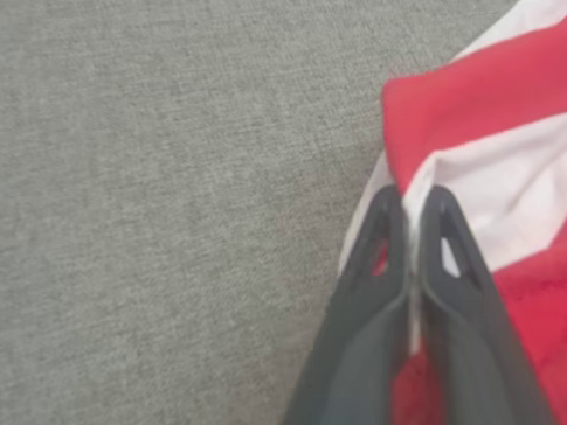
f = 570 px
Which of the spot at pixel x=458, y=244 and the spot at pixel x=296, y=75 is the camera farther from?
Answer: The spot at pixel x=296, y=75
how far behind the spot at pixel x=358, y=287, depth-wise, is the spot at pixel x=289, y=375?
Answer: Approx. 0.050 meters
Does the spot at pixel x=128, y=392 fall at a range of less than 0.05 meters from the camera? Reply YES or NO.
Answer: NO
Looking at this photo, what's the depth of the spot at pixel x=35, y=420?
Answer: Approx. 0.130 meters
What depth does the camera see the spot at pixel x=538, y=5 at?
Answer: Approx. 0.168 meters
Quick check: how far is the spot at pixel x=289, y=375 from the spot at pixel x=358, y=287?
Answer: Approx. 0.057 meters
